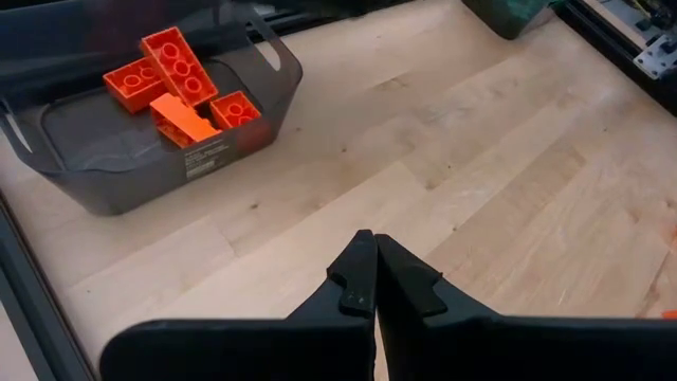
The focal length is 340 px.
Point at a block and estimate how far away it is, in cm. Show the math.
Location: (165, 48)
Edges: (162, 78), (195, 56)
Size in the image = sqrt((195 - 162)^2 + (78 - 56)^2) = 40 px
Actual size: about 3.5 cm
Depth = focal length * actual size / size in the image = 340 * 3.5 / 40 = 29.8 cm
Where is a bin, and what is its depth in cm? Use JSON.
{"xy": [92, 146], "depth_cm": 29.0}
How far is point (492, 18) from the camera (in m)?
0.554
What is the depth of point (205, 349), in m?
0.035
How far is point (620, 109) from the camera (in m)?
0.556
